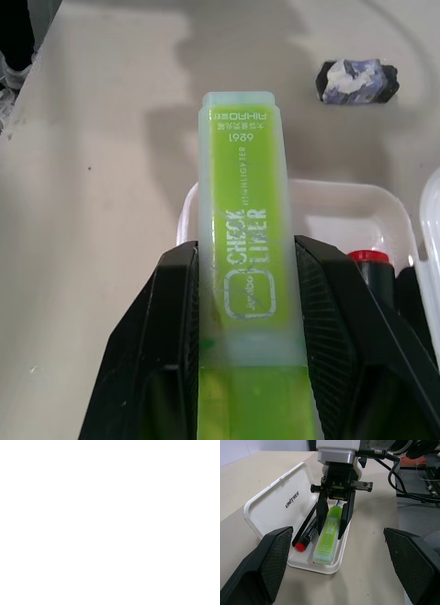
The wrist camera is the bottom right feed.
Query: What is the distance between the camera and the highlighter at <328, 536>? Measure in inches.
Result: Approximately 7.2 in.
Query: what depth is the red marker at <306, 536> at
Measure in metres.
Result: 0.234 m, roughly.
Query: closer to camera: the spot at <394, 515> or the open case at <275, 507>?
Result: The open case at <275, 507>, it seems.
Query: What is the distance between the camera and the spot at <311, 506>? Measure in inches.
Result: The spot at <311, 506> sits about 11.8 in away.
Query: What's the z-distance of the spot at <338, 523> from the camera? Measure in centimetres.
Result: Close to 19.8 cm.
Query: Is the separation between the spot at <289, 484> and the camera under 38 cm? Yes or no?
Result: yes
